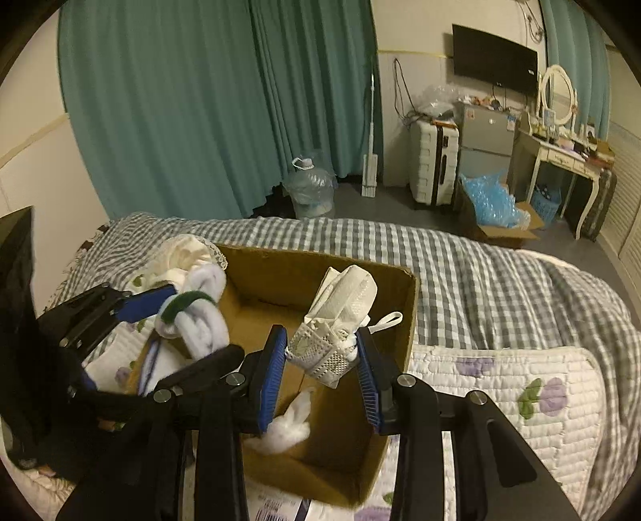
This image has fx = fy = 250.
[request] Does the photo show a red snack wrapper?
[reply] no
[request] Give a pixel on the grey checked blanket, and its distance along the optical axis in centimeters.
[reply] [480, 273], 31.2 centimeters
